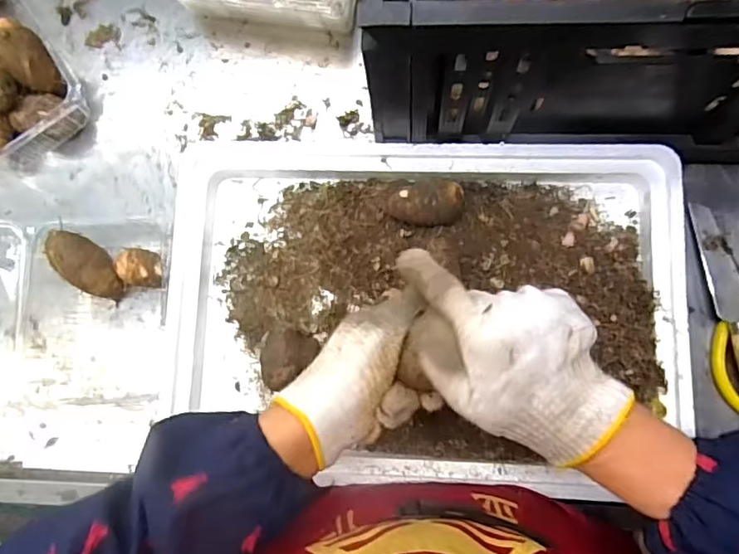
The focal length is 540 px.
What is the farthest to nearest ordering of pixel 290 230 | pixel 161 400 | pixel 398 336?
pixel 290 230
pixel 161 400
pixel 398 336

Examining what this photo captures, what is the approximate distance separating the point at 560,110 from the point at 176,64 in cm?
38.8

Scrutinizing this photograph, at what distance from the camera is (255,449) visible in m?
0.30

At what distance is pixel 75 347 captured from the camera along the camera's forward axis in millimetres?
520

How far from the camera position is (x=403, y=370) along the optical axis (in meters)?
0.34

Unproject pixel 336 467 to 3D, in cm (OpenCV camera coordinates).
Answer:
(-2.7, 15.8, 44.6)

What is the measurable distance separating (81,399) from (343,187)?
0.32 m

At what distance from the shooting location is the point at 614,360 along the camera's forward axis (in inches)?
17.70

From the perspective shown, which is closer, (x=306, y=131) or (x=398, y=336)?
(x=398, y=336)

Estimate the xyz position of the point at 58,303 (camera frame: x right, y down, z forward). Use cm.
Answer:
(-30.3, 2.5, 52.4)

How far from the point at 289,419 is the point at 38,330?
34.5 cm

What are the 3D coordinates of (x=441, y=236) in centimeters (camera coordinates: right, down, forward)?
(6.2, -3.5, 46.8)

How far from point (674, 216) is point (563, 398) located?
0.787 feet

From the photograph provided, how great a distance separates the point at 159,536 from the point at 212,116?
40.9 centimetres

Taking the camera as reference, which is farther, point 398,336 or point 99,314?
point 99,314

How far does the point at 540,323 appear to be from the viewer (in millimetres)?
308

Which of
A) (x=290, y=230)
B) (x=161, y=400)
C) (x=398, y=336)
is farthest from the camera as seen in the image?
(x=290, y=230)

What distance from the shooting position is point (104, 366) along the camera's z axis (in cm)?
51.5

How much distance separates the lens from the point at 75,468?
500 mm

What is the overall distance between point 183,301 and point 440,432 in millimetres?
250

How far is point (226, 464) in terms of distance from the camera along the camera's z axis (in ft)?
0.97

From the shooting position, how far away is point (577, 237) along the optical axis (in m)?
0.48

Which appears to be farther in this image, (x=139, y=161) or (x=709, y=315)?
(x=139, y=161)
